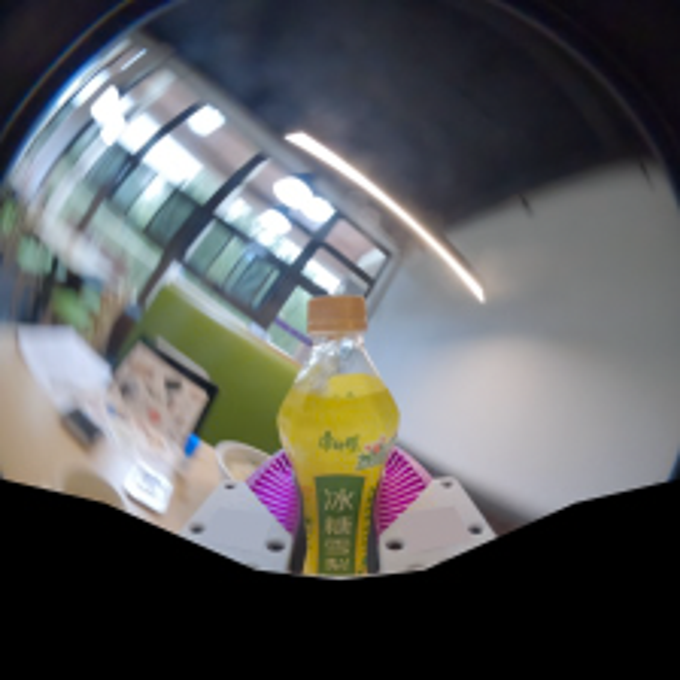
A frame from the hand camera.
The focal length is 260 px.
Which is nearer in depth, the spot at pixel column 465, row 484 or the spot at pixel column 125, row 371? the spot at pixel column 125, row 371
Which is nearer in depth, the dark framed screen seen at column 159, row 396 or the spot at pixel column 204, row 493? the spot at pixel column 204, row 493
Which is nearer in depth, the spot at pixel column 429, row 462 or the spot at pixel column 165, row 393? the spot at pixel column 165, row 393
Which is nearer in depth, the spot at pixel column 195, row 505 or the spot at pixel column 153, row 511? the spot at pixel column 153, row 511
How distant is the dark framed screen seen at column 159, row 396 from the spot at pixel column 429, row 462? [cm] 122.8 cm
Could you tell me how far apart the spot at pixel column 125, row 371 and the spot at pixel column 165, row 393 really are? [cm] 12.3 cm
